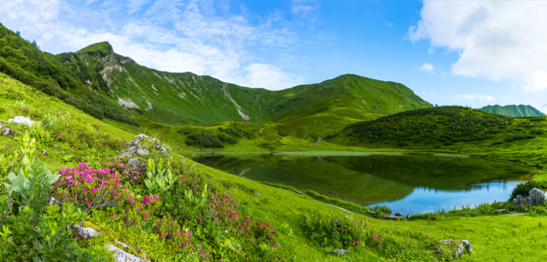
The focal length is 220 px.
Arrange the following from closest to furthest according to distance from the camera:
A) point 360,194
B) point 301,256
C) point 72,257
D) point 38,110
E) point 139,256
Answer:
point 72,257
point 139,256
point 301,256
point 38,110
point 360,194

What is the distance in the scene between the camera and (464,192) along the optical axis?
152 feet

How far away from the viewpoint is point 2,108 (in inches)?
575

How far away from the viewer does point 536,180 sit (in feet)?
117

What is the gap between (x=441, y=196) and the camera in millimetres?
44812

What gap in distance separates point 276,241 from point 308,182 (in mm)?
47044

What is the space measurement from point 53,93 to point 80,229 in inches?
2891

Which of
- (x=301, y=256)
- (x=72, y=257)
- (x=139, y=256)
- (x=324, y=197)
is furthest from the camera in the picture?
(x=324, y=197)

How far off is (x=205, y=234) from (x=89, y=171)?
5.01 metres

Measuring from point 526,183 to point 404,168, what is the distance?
4737 cm

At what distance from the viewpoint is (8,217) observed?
4.96m

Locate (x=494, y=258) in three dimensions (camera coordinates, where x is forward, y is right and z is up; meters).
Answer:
(14.14, 14.18, -8.21)

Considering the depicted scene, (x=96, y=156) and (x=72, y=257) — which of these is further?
(x=96, y=156)

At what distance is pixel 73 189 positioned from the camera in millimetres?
7004

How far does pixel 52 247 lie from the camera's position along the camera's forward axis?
15.8 ft

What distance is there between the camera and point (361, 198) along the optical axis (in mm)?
43094

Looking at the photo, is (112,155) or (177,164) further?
(112,155)

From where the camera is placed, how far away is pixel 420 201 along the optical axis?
4169 centimetres

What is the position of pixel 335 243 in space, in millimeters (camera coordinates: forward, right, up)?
(14055, 3954, -7157)

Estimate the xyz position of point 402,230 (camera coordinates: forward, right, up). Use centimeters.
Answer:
(1975, 1158, -896)

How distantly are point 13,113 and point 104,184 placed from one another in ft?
46.4

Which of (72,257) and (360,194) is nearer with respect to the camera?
(72,257)

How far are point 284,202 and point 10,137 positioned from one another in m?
22.0
